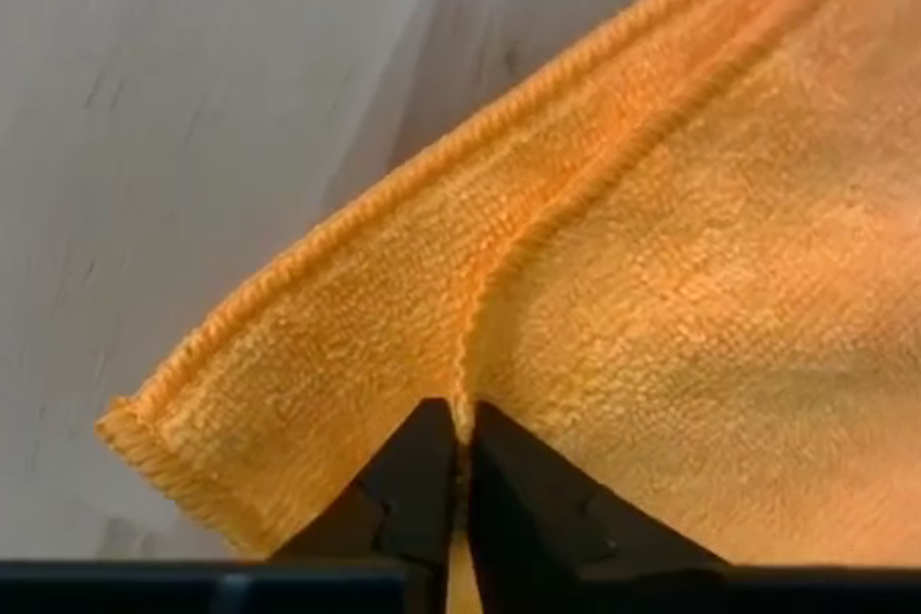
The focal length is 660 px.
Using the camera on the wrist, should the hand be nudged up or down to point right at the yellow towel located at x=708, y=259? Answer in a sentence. Shift up, then it points at the yellow towel located at x=708, y=259.
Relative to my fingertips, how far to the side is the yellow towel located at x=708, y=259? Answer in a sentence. It's 40 millimeters right.
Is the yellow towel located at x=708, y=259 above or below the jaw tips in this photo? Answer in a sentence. The yellow towel located at x=708, y=259 appears above the jaw tips in the photo.
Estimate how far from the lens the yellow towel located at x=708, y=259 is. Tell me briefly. 109 millimeters, roughly.
